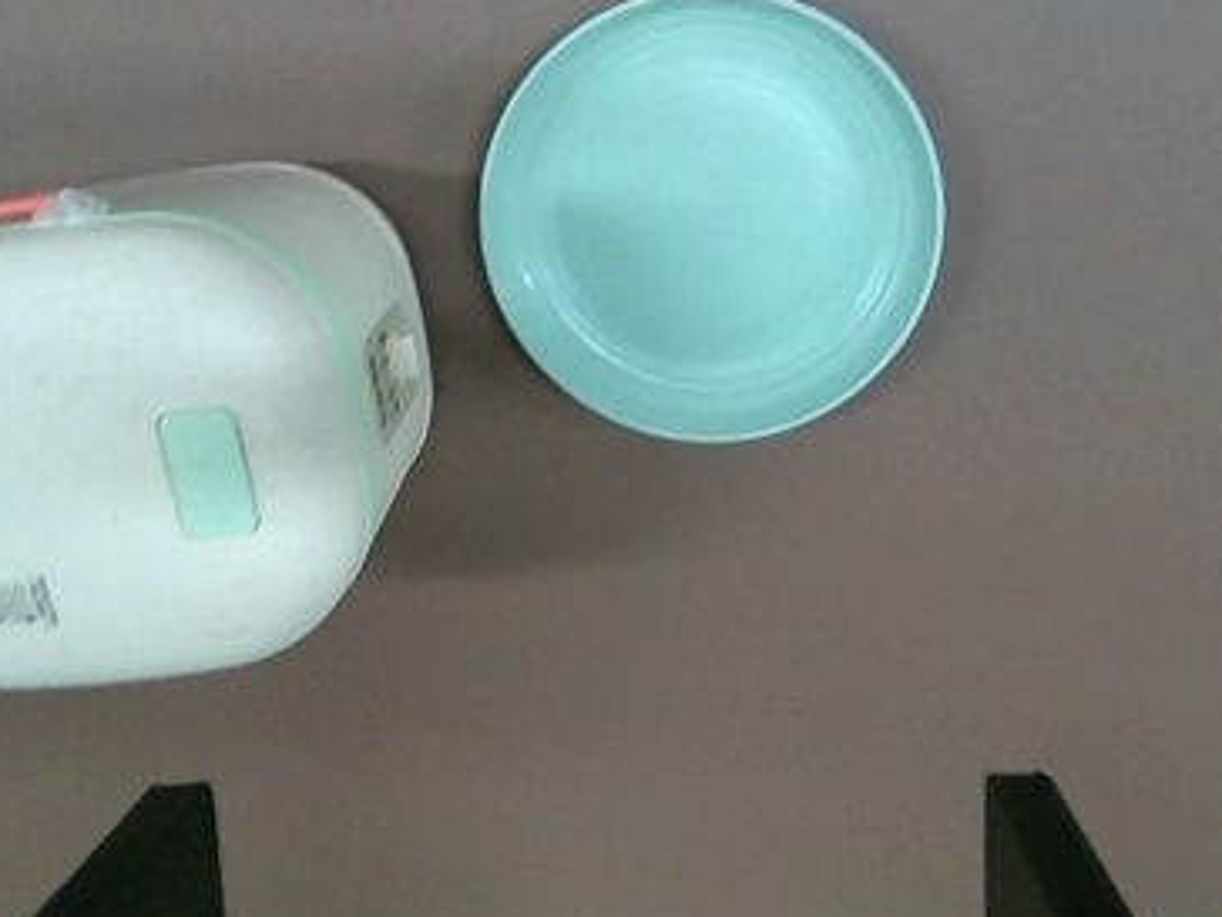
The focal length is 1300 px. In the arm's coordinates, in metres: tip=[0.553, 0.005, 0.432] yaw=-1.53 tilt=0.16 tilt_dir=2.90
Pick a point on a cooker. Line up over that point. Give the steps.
Cooker: pixel (112, 424)
Where the gripper would land: (720, 164)
Offset right in the image ≈ -0.191 m
Offset up in the image ≈ -0.051 m
Image right, in the arm's axes = (cos(yaw), sin(yaw)) = (cos(-1.53), sin(-1.53)) = (0.041, -0.999)
Image up, in the arm's axes = (-sin(yaw), cos(yaw)) = (0.999, 0.041)
Move = offset right · image right + offset up · image up = -0.191 · (0.041, -0.999) + (-0.051) · (0.999, 0.041) = (-0.059, 0.189) m
Target = tip + move = (0.553, 0.005) + (-0.059, 0.189) = (0.494, 0.194) m
Distance to move = √((-0.059)² + 0.189²) = 0.198 m
Already lined up (within 0.02 m)? 0.198 ≥ 0.02, so no
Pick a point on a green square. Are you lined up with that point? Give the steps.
Green square: pixel (213, 471)
Where the gripper would land: (720, 164)
Offset right in the image ≈ -0.160 m
Offset up in the image ≈ -0.069 m
Image right, in the arm's axes = (cos(yaw), sin(yaw)) = (cos(-1.53), sin(-1.53)) = (0.041, -0.999)
Image up, in the arm's axes = (-sin(yaw), cos(yaw)) = (0.999, 0.041)
Move = offset right · image right + offset up · image up = -0.160 · (0.041, -0.999) + (-0.069) · (0.999, 0.041) = (-0.075, 0.157) m
Target = tip + move = (0.553, 0.005) + (-0.075, 0.157) = (0.478, 0.162) m
Distance to move = √((-0.075)² + 0.157²) = 0.174 m
Lined up (within 0.02 m)? 0.174 ≥ 0.02, so no
